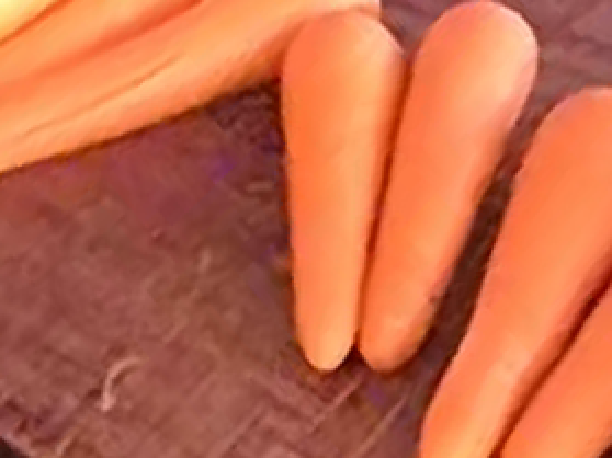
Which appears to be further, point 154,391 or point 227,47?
point 227,47

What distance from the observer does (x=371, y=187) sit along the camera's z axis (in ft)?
2.048

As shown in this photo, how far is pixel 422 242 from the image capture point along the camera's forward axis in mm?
612

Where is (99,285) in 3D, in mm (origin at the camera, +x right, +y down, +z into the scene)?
(-81, 22, 618)

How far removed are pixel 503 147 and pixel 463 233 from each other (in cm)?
4.6

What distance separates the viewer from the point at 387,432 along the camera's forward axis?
0.564m

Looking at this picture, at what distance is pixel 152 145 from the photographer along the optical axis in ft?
2.226

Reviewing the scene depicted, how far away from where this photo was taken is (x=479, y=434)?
54.8 centimetres

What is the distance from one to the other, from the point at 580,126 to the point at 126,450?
8.79 inches

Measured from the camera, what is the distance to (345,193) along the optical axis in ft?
2.041

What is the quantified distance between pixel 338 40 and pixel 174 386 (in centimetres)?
18.0

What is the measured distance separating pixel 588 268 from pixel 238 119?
0.586 ft

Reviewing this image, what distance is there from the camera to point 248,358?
58.6 cm

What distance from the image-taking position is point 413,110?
2.131 ft

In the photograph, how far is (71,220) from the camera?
65.0cm

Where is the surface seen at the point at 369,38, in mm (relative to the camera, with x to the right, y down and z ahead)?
(27, -81, 677)

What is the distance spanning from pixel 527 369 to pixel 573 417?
0.025 m

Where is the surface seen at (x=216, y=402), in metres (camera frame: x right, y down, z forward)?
(-0.033, 0.063, 0.573)

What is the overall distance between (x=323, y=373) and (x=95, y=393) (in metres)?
0.084
